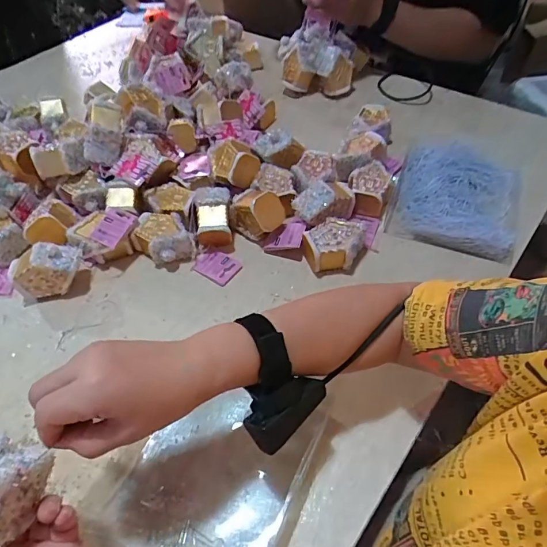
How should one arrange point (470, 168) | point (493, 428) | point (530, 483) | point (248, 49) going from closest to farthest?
point (530, 483)
point (493, 428)
point (470, 168)
point (248, 49)

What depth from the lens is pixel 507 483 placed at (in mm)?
267

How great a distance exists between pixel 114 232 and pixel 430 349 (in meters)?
0.430

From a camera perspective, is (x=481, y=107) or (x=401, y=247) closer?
(x=401, y=247)

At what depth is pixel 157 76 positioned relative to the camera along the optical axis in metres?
0.738

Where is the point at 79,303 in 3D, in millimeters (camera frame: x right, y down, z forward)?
(-261, 40, 559)

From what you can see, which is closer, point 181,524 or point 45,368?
point 181,524

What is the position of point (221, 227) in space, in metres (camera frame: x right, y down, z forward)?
(-0.072, -0.063, 0.575)

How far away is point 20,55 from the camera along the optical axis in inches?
41.45

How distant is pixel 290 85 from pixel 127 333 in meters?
0.608

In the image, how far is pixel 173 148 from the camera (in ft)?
2.212

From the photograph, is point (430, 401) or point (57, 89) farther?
point (57, 89)

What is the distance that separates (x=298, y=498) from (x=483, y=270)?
0.389 metres

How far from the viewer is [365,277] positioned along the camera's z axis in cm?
60.1

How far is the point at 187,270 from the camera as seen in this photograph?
1.939 feet

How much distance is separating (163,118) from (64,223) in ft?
0.774

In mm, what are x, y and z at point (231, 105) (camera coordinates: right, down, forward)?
(-69, -279, 691)

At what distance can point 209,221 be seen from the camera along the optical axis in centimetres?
58.0

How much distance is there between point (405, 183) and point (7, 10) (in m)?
1.009

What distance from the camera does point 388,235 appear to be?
610 millimetres

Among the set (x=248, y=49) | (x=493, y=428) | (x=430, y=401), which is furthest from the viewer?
(x=248, y=49)

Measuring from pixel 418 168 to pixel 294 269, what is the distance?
278 millimetres

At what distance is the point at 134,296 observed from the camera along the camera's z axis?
1.859ft
